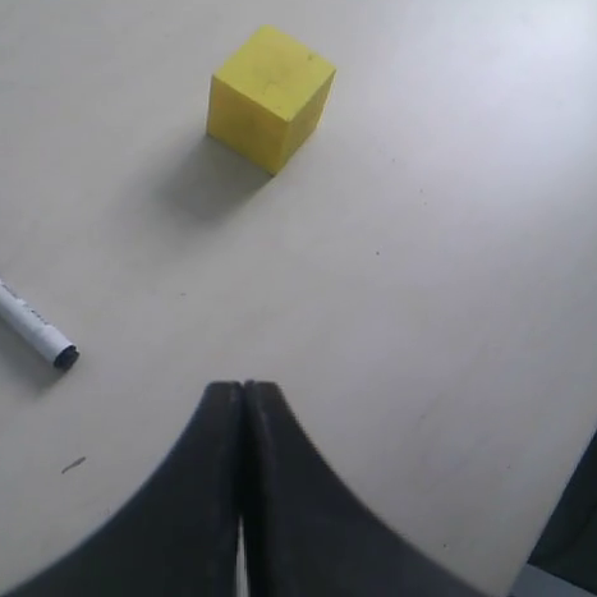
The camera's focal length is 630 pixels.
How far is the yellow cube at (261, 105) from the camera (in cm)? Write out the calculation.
True size ≈ 8.0 cm
Edges: (233, 149), (301, 43)
Size in pixels = √((301 − 233)² + (149 − 43)²) = 126 px
Depth = focal length × true size ÷ size in pixels = 630 × 8.0 ÷ 126 = 40.0 cm
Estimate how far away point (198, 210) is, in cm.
41.7
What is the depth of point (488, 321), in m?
0.398
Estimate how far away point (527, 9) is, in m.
0.531
